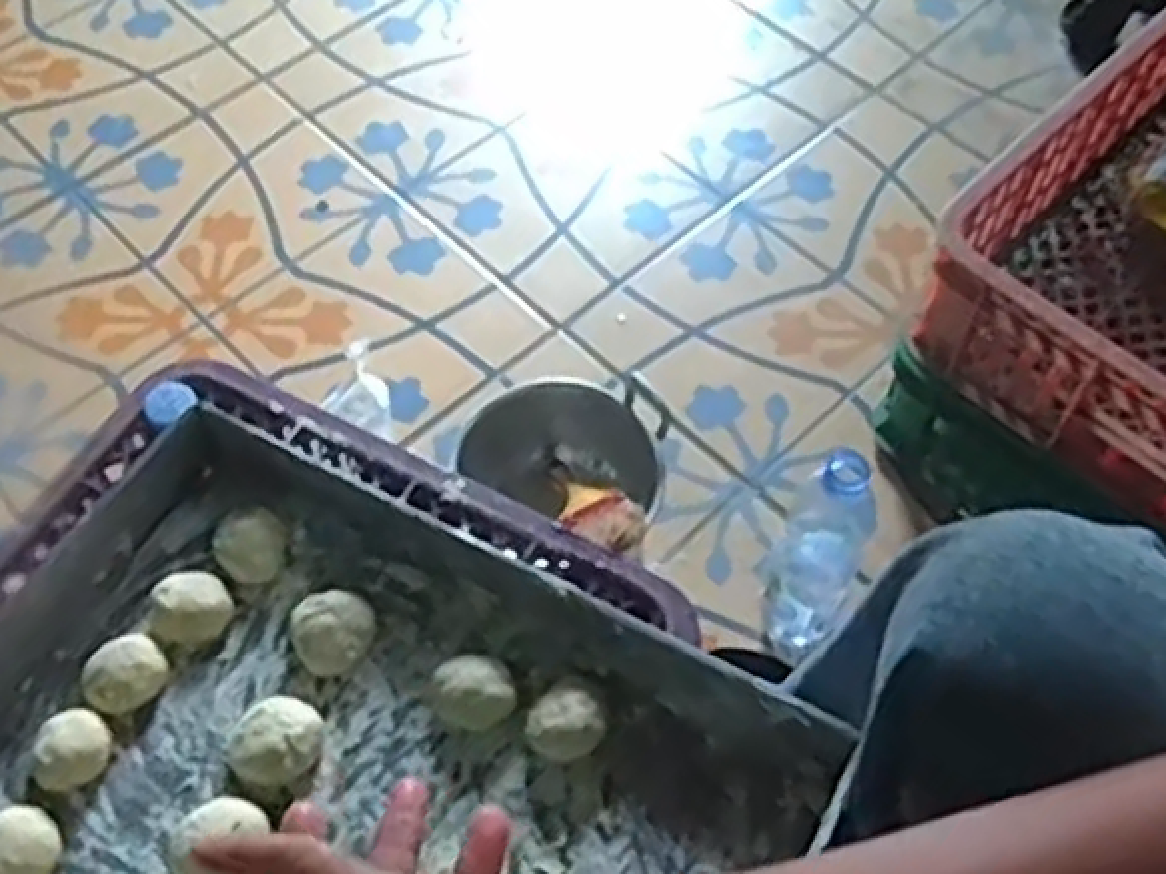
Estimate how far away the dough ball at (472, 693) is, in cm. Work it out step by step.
Edges: (429, 694), (517, 694)
Real size ~ 5.0 cm
Size in pixels = 517 - 429 = 88 px
Focal length ~ 1180 px
Depth = focal length * real size / size in pixels = 1180 * 5.0 / 88 = 67.0 cm
